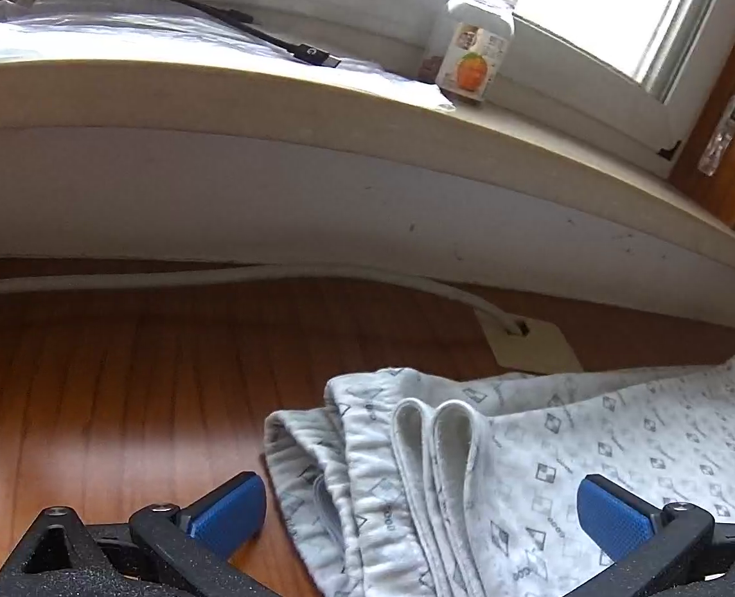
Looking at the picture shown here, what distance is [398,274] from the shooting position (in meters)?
0.30

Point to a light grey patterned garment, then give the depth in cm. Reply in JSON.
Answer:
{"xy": [637, 457], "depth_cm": 21.3}

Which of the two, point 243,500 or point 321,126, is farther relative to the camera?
point 321,126

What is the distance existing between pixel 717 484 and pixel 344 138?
26.3 cm

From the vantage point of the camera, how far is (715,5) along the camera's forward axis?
0.32 metres

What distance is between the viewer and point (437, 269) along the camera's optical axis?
31.6cm

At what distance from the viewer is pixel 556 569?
14.5cm

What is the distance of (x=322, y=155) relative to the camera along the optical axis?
0.24m

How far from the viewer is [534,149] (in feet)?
0.75

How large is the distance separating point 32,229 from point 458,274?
0.26m

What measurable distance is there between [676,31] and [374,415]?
18.62 inches

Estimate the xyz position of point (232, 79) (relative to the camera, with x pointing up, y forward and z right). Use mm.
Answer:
(86, 170, -54)

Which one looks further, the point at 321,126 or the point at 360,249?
the point at 360,249

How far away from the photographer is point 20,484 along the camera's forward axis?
4.93 inches

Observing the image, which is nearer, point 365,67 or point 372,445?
point 372,445

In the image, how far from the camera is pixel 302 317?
0.24 metres

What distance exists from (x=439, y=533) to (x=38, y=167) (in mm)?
233

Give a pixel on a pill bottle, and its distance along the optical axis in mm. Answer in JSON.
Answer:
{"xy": [475, 37], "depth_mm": 261}

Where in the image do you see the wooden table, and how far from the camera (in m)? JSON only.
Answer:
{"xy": [91, 411], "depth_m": 0.161}

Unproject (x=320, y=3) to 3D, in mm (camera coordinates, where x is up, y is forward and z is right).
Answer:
(195, 275, -36)
